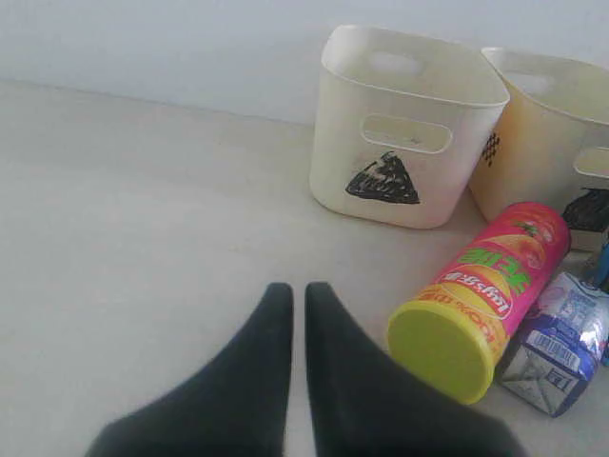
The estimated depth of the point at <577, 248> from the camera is 49cm.
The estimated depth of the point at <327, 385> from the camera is 7cm.
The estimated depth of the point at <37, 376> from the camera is 29cm.
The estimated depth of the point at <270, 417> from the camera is 6cm.
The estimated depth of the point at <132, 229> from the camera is 42cm.
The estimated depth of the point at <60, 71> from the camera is 65cm.
